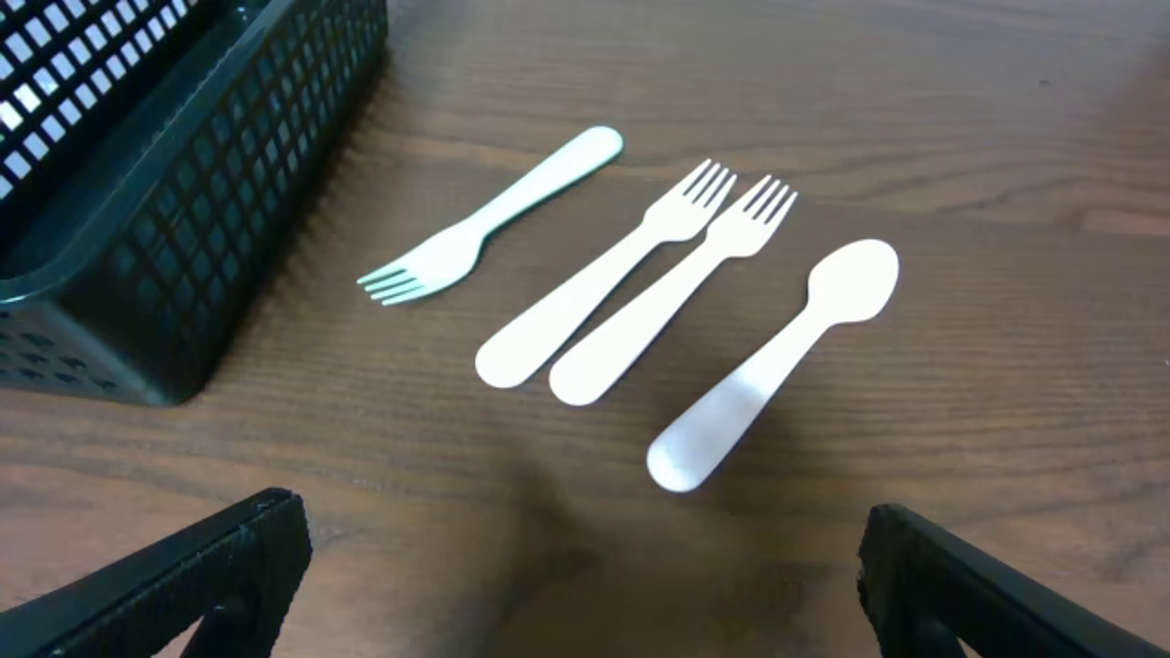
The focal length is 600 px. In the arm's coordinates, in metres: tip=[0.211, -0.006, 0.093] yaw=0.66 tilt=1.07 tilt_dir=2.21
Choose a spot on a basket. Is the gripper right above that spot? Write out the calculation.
Basket: pixel (159, 238)
Going straight down, the gripper lands at: (563, 649)
Offset right in the image ≈ -0.121 m
Offset up in the image ≈ 0.091 m
Image right, in the arm's axes = (cos(yaw), sin(yaw)) = (cos(0.66), sin(0.66)) = (0.790, 0.613)
Image up, in the arm's axes = (-sin(yaw), cos(yaw)) = (-0.613, 0.790)
Move = offset right · image right + offset up · image up = -0.121 · (0.790, 0.613) + 0.091 · (-0.613, 0.790) = (-0.151, -0.002) m
New position = tip + move = (0.211, -0.006) + (-0.151, -0.002) = (0.060, -0.008) m
Length of the move = √((-0.151)² + (-0.002)²) = 0.151 m
Lined up (within 0.02 m)? 0.151 ≥ 0.02, so no
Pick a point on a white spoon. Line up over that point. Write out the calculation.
White spoon: pixel (854, 275)
Going straight down, the gripper lands at: (563, 649)
Offset right in the image ≈ 0.131 m
Offset up in the image ≈ 0.156 m
Image right, in the arm's axes = (cos(yaw), sin(yaw)) = (cos(0.66), sin(0.66)) = (0.790, 0.613)
Image up, in the arm's axes = (-sin(yaw), cos(yaw)) = (-0.613, 0.790)
Move = offset right · image right + offset up · image up = 0.131 · (0.790, 0.613) + 0.156 · (-0.613, 0.790) = (0.008, 0.204) m
New position = tip + move = (0.211, -0.006) + (0.008, 0.204) = (0.219, 0.198) m
Length of the move = √(0.008² + 0.204²) = 0.204 m
Already lined up (within 0.02 m)? 0.204 ≥ 0.02, so no
